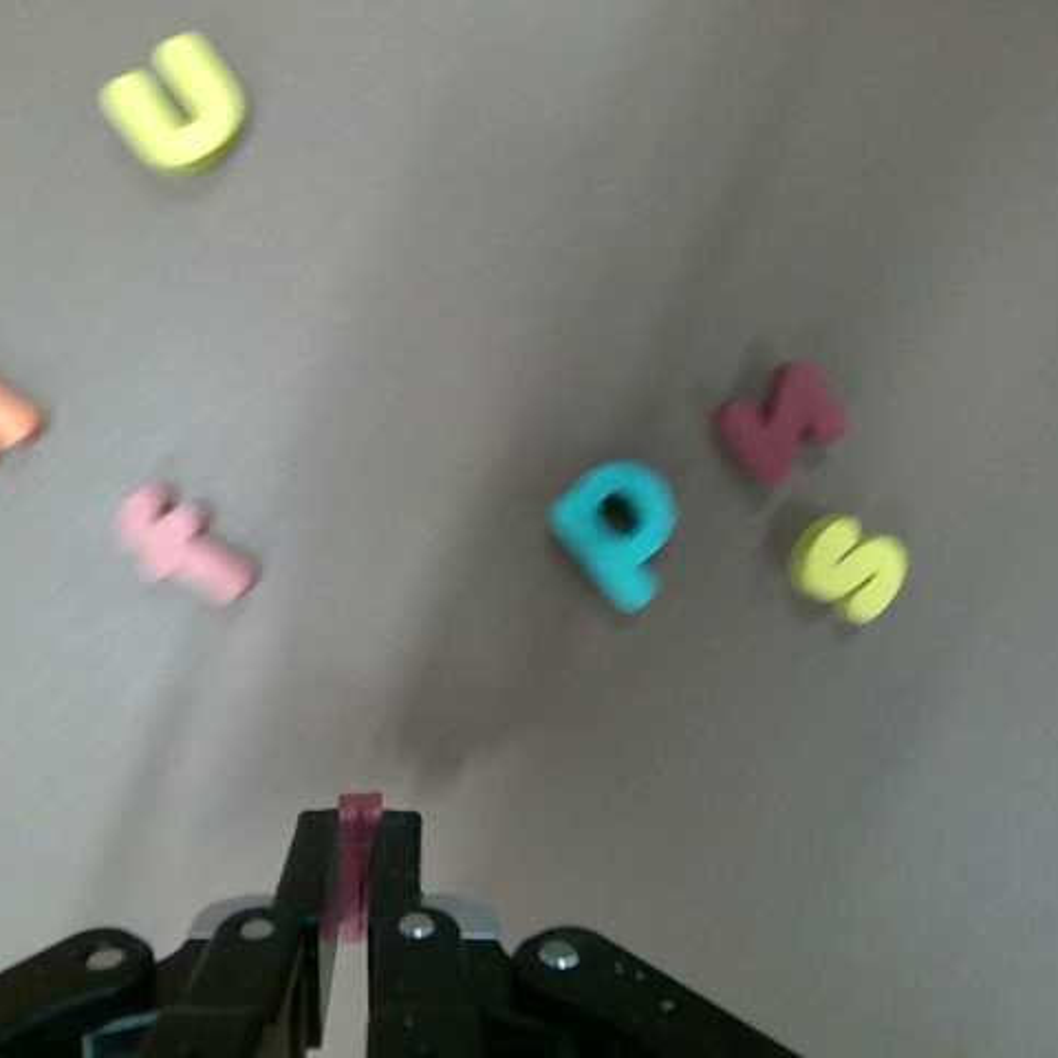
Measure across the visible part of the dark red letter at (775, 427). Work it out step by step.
Actual size ≈ 2.8 cm
Opposite edges: (730, 457), (831, 391)
Size in pixels = √((831 − 730)² + (457 − 391)²) = 121 px
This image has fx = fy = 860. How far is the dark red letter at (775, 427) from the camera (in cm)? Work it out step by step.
Distance from the camera = focal length × actual size ÷ size in pixels = 860 × 2.8 ÷ 121 = 19.9 cm
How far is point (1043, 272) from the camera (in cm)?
20.5
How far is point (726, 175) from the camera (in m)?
0.200
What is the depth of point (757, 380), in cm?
20.4
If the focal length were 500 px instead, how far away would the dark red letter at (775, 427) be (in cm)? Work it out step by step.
Distance from the camera = focal length × actual size ÷ size in pixels = 500 × 2.8 ÷ 121 = 11.6 cm
